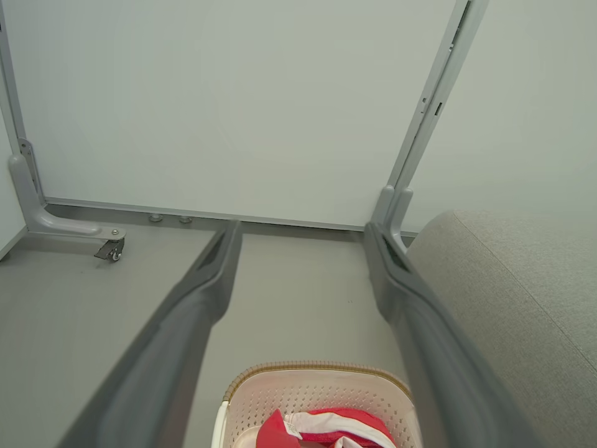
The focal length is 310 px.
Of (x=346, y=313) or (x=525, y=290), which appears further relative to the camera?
(x=346, y=313)

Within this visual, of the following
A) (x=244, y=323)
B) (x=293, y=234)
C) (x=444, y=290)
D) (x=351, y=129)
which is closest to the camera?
(x=444, y=290)

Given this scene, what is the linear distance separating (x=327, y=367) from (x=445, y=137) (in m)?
0.720

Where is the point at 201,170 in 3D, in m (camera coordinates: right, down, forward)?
(-0.259, -0.146, 0.811)

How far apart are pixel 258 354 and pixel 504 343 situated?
443mm

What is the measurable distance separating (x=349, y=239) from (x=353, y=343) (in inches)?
16.59

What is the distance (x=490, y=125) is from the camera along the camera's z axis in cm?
86.7

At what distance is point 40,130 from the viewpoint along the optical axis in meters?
0.687

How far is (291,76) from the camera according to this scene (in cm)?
71.3

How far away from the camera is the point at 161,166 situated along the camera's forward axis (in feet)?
2.582

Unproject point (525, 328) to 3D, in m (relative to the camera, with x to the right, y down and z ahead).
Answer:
(0.321, 0.149, 0.428)

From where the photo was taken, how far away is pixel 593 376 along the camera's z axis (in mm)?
351

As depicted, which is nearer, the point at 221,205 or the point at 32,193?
the point at 32,193

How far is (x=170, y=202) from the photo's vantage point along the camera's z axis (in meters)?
0.851

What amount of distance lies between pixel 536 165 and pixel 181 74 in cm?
109.7

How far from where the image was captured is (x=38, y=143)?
70.3 centimetres

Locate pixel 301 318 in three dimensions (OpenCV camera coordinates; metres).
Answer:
(0.010, 0.229, 0.744)

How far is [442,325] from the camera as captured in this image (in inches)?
2.69

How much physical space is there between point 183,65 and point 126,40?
12.1cm

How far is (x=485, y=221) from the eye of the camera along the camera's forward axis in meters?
0.599

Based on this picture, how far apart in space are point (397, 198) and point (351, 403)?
61.8cm

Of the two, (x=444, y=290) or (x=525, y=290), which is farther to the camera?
(x=444, y=290)

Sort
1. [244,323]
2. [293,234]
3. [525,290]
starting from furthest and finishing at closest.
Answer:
[293,234], [244,323], [525,290]
